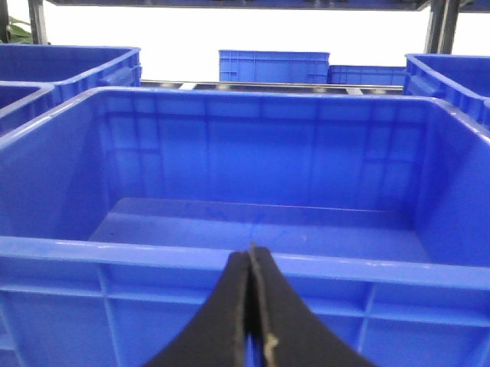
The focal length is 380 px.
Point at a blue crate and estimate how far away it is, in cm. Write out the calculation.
Position in the image: (262, 66)
Edges: (219, 65), (327, 68)
Size in the image = sqrt((327 - 219)**2 + (68 - 65)**2) = 108 px
Actual size ~ 42.2 cm
Distance from the camera = focal length * actual size / size in the image = 380 * 42.2 / 108 = 148.5 cm
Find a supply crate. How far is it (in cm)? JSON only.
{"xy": [427, 74], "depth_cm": 61.5}
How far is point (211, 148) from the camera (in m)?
0.498
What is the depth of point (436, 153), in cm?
43.1
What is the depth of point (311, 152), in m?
0.489
